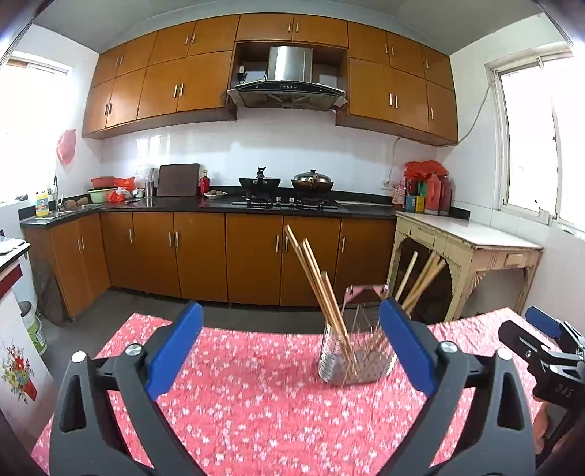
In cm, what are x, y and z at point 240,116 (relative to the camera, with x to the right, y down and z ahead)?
(-44.9, -105.8, 172.4)

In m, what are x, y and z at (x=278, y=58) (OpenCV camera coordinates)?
(-0.108, -1.374, 1.328)

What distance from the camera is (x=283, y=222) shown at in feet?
4.65

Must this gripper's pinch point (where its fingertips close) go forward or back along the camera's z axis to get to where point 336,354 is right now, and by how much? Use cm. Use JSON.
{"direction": "forward", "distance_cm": 19.8}

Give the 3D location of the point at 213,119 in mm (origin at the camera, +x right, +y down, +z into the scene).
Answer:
(-677, -1016, 1669)

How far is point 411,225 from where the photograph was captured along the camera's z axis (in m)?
1.19

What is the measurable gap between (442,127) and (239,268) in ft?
6.66

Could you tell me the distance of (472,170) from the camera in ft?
4.51

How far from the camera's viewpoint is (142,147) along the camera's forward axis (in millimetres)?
1721

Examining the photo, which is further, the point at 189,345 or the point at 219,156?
the point at 219,156

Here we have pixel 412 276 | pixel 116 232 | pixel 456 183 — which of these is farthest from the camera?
pixel 456 183

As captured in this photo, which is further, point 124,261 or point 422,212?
point 422,212

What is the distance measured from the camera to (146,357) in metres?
0.07

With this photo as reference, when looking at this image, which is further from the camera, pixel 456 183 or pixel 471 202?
pixel 456 183

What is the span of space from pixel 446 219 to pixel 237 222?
141.5 centimetres

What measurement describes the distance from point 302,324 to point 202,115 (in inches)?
68.59

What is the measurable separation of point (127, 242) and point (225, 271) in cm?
82.7

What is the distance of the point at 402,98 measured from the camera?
1.40 m

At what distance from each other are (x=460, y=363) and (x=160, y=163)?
2282mm

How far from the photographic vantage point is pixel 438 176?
164.0 centimetres

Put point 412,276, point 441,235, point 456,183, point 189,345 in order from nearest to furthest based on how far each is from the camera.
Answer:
point 189,345, point 441,235, point 412,276, point 456,183

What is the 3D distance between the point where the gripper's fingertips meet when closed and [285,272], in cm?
139.7

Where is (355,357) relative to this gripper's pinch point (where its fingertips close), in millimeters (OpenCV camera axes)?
(106, 164, 198)

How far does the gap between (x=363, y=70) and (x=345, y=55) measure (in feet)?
0.69

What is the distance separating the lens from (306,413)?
271mm

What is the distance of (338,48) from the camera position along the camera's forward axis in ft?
4.24

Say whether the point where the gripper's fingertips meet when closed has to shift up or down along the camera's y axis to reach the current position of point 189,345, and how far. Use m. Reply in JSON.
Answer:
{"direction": "down", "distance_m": 0.020}
